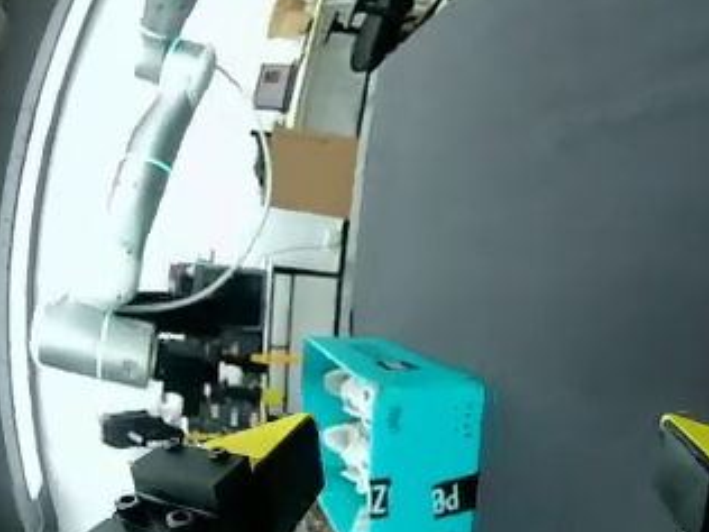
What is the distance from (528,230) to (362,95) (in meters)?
3.26

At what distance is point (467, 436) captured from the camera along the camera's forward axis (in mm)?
580

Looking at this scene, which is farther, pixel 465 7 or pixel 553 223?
pixel 465 7

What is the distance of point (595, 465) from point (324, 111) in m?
3.39

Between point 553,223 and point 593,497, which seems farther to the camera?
point 553,223

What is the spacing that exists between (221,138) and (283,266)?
40.90 inches

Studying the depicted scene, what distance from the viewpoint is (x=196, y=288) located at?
284.1 cm

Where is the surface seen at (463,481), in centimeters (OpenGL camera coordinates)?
(13.0, -29.0, -57.8)

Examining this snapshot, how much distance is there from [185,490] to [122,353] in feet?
2.10

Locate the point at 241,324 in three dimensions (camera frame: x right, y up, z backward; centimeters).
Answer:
(-70.3, -35.0, -283.5)

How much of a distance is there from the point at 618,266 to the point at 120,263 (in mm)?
660

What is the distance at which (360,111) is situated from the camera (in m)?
3.53

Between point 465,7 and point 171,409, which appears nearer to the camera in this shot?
point 465,7

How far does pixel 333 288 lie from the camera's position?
364.7 cm

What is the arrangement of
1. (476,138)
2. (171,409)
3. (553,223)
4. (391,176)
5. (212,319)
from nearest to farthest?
(553,223) → (476,138) → (391,176) → (212,319) → (171,409)

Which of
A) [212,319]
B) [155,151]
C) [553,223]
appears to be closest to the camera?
[553,223]

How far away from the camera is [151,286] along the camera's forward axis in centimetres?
317.1

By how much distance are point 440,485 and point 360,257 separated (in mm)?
645

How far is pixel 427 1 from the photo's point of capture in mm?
2987

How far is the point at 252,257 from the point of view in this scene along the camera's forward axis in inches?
135.17

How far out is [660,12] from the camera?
34.6cm

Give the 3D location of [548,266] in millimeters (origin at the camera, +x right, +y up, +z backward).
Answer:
(213, -1, -492)

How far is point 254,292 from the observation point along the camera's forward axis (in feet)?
9.61
